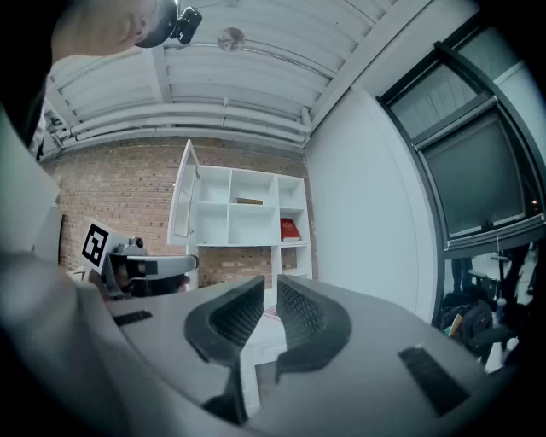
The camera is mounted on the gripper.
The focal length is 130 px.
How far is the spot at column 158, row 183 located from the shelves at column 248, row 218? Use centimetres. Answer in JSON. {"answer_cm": 103.9}
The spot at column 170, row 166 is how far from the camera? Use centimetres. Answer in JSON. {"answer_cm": 114.5}
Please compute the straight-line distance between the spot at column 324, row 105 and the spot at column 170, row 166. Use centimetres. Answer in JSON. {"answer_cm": 183.7}
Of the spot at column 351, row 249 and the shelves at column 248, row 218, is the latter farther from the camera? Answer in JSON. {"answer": true}
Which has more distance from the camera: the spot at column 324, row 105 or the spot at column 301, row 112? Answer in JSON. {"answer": "spot at column 301, row 112"}
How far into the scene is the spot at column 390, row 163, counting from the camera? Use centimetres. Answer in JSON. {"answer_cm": 71.3}
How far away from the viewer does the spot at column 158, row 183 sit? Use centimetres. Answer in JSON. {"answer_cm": 106.1}
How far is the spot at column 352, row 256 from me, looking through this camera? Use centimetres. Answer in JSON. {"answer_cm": 99.4}
